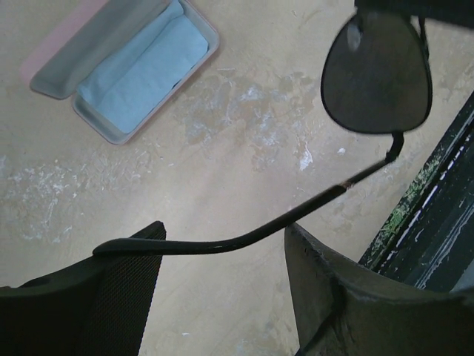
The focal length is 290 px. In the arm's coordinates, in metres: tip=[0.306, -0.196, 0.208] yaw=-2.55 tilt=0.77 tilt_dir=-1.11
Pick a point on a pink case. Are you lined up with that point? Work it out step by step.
Pink case: pixel (38, 68)
Where the gripper would land if lowered straight down: (211, 191)
Error right in the picture ~ -0.135 m
Error up in the picture ~ 0.105 m
Picture right, in the arm's axes = (cos(yaw), sin(yaw)) = (cos(-2.55), sin(-2.55)) = (-0.830, -0.558)
Picture up, in the arm's axes = (-sin(yaw), cos(yaw)) = (0.558, -0.830)
Move = error right * picture right + error up * picture up = -0.135 * (-0.830, -0.558) + 0.105 * (0.558, -0.830) = (0.171, -0.012) m
New position = tip + move = (0.306, -0.196) + (0.171, -0.012) = (0.477, -0.208) m
Length of the move = sqrt(0.171**2 + (-0.012)**2) = 0.171 m
Lined up (within 0.02 m)? 0.171 >= 0.02, so no
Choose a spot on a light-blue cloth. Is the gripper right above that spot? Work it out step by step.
Light-blue cloth: pixel (127, 85)
Where the gripper would land if lowered straight down: (211, 191)
Error right in the picture ~ -0.089 m
Error up in the picture ~ 0.115 m
Picture right, in the arm's axes = (cos(yaw), sin(yaw)) = (cos(-2.55), sin(-2.55)) = (-0.830, -0.558)
Picture up, in the arm's axes = (-sin(yaw), cos(yaw)) = (0.558, -0.830)
Move = error right * picture right + error up * picture up = -0.089 * (-0.830, -0.558) + 0.115 * (0.558, -0.830) = (0.138, -0.046) m
New position = tip + move = (0.306, -0.196) + (0.138, -0.046) = (0.444, -0.242) m
Length of the move = sqrt(0.138**2 + (-0.046)**2) = 0.145 m
Lined up (within 0.02 m)? 0.145 >= 0.02, so no
